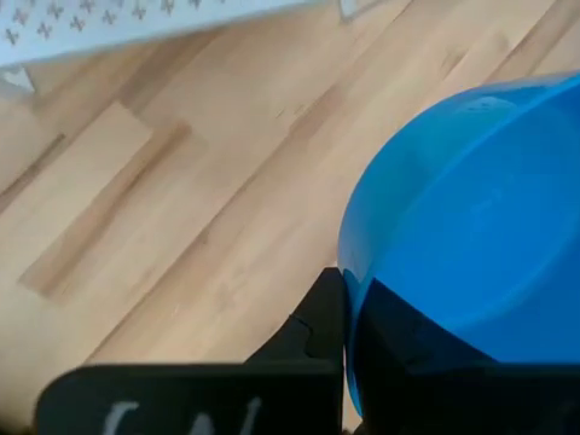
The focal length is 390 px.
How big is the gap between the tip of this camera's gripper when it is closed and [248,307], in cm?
33.6

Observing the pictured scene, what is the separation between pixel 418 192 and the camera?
8.1cm

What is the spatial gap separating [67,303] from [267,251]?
0.194 meters

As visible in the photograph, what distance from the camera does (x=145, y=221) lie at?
37.6 centimetres

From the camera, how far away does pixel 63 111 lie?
33.7 centimetres

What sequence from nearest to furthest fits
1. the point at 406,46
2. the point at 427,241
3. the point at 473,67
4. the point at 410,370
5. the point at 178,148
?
the point at 410,370, the point at 427,241, the point at 178,148, the point at 406,46, the point at 473,67

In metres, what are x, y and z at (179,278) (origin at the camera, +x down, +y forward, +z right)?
(0.061, 0.398, -0.110)

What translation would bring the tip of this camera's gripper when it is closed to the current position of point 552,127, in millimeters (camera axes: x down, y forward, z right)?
(-49, 10, 67)

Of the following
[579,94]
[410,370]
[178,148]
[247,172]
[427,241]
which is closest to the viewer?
[410,370]

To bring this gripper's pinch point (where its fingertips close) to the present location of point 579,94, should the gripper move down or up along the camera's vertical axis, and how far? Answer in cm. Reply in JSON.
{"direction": "up", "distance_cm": 5.5}

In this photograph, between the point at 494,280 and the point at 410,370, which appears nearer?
the point at 410,370

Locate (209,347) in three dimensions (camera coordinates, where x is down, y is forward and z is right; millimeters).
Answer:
(140, 424, -86)

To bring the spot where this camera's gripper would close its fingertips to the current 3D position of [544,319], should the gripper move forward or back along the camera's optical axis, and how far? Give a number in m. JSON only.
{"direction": "forward", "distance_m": 0.036}

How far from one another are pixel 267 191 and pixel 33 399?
0.296 metres

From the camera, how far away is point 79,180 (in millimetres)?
351

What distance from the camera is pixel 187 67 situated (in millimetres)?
361

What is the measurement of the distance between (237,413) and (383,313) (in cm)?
4.6

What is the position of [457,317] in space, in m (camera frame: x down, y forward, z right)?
(0.039, 0.150, 0.066)

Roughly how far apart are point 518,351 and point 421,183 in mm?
102

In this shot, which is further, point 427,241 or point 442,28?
point 442,28

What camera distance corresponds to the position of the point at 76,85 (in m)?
0.336

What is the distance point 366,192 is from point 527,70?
51.8 centimetres

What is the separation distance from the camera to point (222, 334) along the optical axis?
426mm

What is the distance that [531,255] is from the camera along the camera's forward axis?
0.148 meters

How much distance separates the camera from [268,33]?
37.8 cm

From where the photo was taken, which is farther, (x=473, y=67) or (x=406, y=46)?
(x=473, y=67)

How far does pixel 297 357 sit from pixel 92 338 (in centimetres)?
38.5
